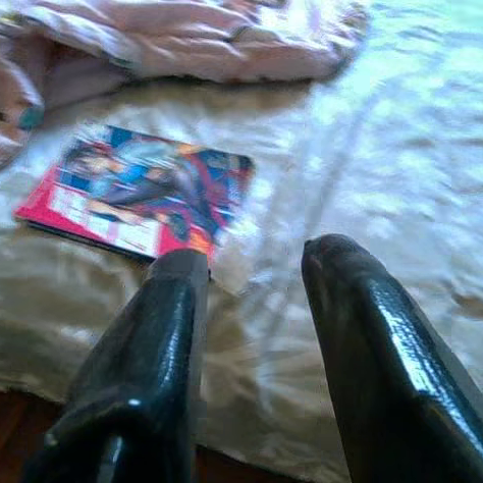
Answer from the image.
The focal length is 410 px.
Query: Give me the width of the comic book, please.
a. 0.21 m
b. 0.08 m
c. 0.13 m
d. 0.32 m
Result: a
